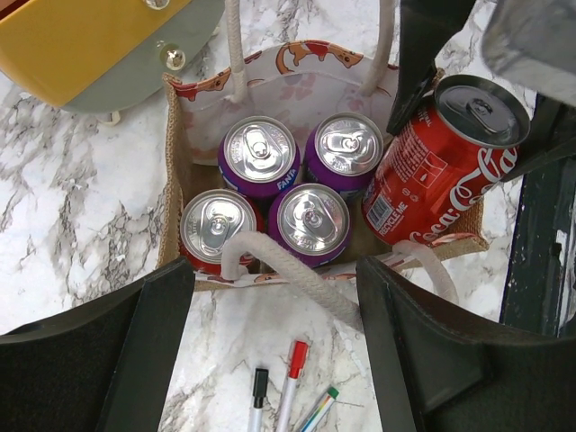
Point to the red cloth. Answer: Not in view.
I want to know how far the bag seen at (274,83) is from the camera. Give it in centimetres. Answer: 28.3cm.
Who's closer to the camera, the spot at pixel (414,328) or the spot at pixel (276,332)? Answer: The spot at pixel (414,328).
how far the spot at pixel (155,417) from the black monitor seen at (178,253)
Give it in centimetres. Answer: Black monitor not found.
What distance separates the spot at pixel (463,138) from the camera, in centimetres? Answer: 17.6cm.
